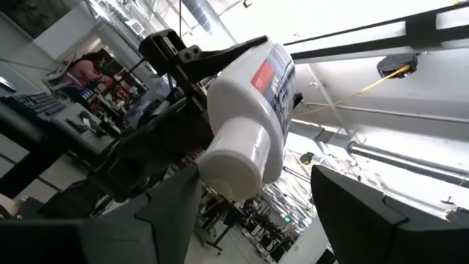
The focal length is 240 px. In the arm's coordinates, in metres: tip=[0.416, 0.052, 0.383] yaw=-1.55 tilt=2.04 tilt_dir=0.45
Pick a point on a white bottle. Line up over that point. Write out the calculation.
White bottle: pixel (253, 125)
Spot straight below the gripper: (257, 173)
Gap right in the image ≈ -0.015 m
Gap up in the image ≈ -0.003 m
Image right, in the arm's axes = (cos(yaw), sin(yaw)) = (cos(-1.55), sin(-1.55)) = (0.021, -1.000)
Image up, in the arm's axes = (-sin(yaw), cos(yaw)) = (1.000, 0.021)
Move = gap right · image right + gap up · image up = -0.015 · (0.021, -1.000) + (-0.003) · (1.000, 0.021) = (-0.003, 0.015) m
Target = tip + move = (0.416, 0.052) + (-0.003, 0.015) = (0.413, 0.067) m
Length of the move = √((-0.003)² + 0.015²) = 0.015 m
Lined up already (within 0.02 m)? 0.015 < 0.02, so yes
